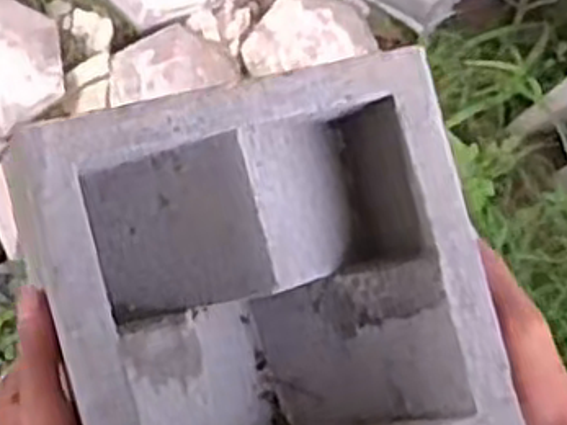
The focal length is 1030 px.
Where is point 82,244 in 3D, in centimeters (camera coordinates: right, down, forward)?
(-8.7, 1.4, 44.2)

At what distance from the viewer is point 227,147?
0.475 meters

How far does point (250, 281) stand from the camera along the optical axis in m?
0.474

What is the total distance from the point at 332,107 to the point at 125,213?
11.0cm

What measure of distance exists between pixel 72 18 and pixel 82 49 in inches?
1.97

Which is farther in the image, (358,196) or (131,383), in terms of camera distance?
(358,196)

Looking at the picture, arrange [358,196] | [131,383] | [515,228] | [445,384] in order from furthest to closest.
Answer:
1. [515,228]
2. [358,196]
3. [445,384]
4. [131,383]

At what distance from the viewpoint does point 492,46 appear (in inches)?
63.13

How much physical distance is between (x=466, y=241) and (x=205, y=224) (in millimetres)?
123

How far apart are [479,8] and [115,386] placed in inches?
52.85

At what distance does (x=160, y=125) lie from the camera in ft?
1.510

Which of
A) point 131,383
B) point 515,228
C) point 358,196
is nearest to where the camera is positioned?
point 131,383

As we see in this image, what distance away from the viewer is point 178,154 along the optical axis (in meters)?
0.482

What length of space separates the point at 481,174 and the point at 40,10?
0.694 meters

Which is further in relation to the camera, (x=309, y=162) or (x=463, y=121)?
(x=463, y=121)

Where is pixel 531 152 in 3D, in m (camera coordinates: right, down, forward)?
(0.355, -0.085, 1.549)

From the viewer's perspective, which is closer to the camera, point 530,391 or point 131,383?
point 131,383

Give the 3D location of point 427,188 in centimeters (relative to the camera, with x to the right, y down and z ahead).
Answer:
(6.7, -1.1, 49.9)

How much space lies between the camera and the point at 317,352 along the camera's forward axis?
0.514 meters

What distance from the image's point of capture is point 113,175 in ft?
1.611

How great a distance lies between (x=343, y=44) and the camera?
1.574 metres

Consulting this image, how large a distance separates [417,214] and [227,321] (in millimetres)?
106

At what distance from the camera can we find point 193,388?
478 millimetres
